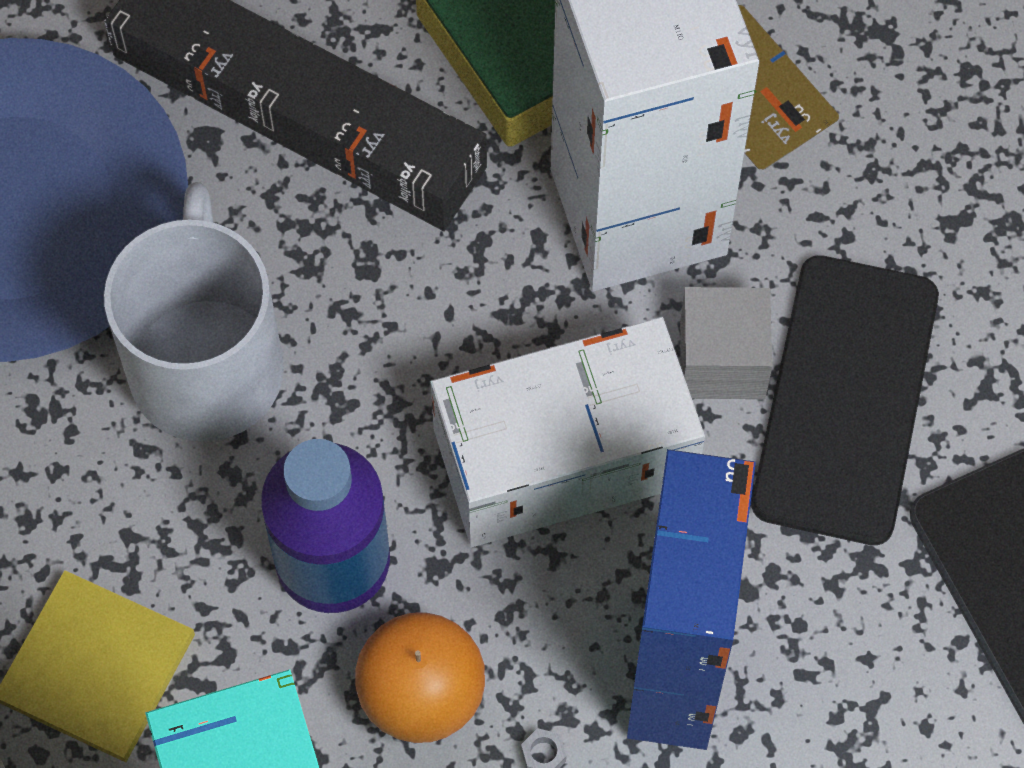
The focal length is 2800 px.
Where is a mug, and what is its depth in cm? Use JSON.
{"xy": [195, 318], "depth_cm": 142.1}
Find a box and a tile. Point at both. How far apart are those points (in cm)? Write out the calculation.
Box: pixel (305, 100), depth: about 143.1 cm
Tile: pixel (95, 665), depth: about 134.4 cm
Gap across the image: about 29.6 cm
Depth gap = 143.1 - 134.4 = 8.7 cm
Straight-line distance = sqrt(gap across the image^2 + depth gap^2) = sqrt(29.6^2 + 8.7^2) = 30.9 cm
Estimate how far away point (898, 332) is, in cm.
141.4
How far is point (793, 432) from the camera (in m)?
1.392
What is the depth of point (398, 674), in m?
1.295
